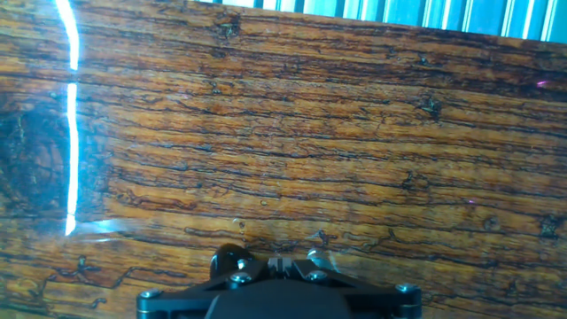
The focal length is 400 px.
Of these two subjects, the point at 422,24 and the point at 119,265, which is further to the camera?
the point at 119,265

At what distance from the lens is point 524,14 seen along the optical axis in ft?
1.276

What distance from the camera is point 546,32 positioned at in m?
0.390

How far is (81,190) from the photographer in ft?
1.361

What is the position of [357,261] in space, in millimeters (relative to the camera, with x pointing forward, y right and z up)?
(422, 75, -112)

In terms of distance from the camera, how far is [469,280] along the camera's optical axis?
42.3 cm

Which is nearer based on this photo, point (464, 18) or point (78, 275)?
point (464, 18)

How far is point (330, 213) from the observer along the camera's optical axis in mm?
416

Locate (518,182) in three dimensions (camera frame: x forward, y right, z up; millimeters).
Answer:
(408, 236, -27)

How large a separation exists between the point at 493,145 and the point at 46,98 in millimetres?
450

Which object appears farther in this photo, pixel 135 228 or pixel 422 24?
pixel 135 228

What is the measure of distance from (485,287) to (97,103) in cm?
44.3

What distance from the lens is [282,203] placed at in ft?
1.360

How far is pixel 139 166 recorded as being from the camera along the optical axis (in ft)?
1.347

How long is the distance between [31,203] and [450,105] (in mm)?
439

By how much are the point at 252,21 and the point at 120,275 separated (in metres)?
0.296

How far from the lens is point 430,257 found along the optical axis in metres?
0.420

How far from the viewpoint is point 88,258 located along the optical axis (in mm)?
425

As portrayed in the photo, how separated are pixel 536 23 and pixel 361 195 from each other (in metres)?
0.238

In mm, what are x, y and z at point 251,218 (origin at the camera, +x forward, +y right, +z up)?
(417, -37, -65)

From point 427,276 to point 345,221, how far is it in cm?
10.5
